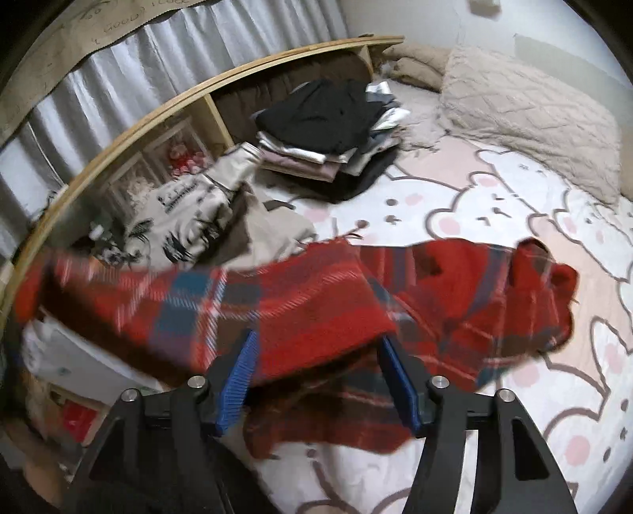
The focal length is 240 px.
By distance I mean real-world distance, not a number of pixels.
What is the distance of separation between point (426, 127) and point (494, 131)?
230 mm

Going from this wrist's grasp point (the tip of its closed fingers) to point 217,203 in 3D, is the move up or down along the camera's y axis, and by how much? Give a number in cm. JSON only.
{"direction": "up", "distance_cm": 12.9}

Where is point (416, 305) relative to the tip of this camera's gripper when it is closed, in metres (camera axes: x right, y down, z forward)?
(0.113, 0.003, 0.139)

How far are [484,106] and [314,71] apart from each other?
0.571m

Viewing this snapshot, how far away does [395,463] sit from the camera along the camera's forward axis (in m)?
0.202

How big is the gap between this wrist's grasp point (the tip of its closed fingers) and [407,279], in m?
0.244

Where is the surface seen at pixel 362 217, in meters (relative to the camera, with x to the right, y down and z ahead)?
(0.084, -0.105, 0.462)

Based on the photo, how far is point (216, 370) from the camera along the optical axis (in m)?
0.080

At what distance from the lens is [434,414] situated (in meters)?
0.062

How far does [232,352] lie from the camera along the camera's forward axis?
0.299ft

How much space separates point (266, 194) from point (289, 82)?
1.361 feet

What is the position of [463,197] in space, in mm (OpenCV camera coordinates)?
(305, -156, 432)

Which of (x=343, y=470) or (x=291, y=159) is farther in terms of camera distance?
(x=291, y=159)

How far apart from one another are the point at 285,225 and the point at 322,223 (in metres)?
0.090

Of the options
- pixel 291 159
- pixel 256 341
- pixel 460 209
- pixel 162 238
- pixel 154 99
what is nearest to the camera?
pixel 256 341

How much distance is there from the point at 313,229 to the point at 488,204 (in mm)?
368

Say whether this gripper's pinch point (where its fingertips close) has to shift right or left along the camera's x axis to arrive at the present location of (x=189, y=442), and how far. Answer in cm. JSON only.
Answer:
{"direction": "left", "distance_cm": 3.6}

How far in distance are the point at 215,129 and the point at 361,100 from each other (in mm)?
392

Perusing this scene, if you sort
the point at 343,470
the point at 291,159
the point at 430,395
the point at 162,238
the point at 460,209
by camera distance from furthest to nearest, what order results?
the point at 291,159 → the point at 460,209 → the point at 162,238 → the point at 343,470 → the point at 430,395

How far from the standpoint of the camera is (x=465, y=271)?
28.4 cm

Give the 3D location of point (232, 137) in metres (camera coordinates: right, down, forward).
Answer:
(-0.247, -0.382, 0.589)

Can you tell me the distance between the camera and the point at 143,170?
0.519 meters

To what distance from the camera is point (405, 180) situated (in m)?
0.507

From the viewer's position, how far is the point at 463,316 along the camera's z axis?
24.9 centimetres

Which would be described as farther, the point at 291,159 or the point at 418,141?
the point at 418,141

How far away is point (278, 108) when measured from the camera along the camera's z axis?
0.472m
